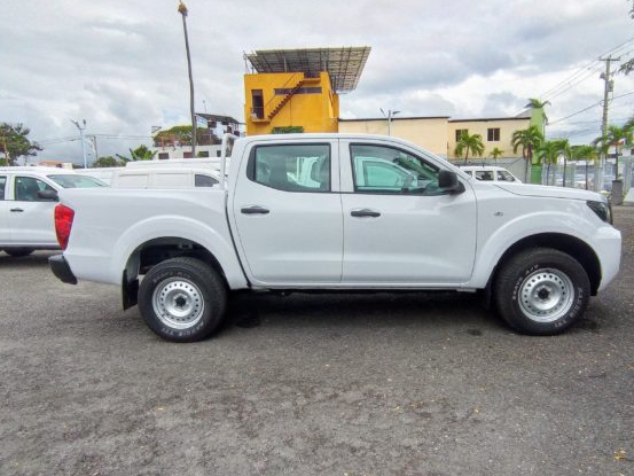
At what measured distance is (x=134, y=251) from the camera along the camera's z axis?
4.31 m

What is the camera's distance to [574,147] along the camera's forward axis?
40856 mm

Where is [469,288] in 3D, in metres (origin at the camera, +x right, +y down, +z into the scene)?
(1.42, 0.47, 4.09)

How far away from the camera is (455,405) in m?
2.94

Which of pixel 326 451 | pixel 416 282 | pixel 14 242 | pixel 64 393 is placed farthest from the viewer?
pixel 14 242

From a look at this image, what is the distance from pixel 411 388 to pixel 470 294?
2.47 metres

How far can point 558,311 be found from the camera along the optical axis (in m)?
4.04

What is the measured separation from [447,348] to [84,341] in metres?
3.48

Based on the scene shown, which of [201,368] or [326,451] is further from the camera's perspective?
[201,368]

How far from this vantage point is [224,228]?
13.5ft

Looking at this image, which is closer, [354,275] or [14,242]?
[354,275]

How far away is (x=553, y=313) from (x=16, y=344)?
16.8 ft

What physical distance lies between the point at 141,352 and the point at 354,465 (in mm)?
2484

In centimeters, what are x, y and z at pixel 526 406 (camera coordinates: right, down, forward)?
(138, 111, 288)

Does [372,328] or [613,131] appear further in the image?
[613,131]

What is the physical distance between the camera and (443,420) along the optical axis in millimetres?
2775

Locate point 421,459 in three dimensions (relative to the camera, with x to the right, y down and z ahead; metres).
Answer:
(0.57, 1.21, 2.42)

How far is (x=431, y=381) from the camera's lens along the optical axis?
3.29 m

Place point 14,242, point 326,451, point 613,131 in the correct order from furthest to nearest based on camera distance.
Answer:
point 613,131
point 14,242
point 326,451

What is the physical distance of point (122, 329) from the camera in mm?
4778

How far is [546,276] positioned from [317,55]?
37.6 m

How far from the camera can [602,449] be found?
241 cm

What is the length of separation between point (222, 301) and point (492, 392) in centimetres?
244
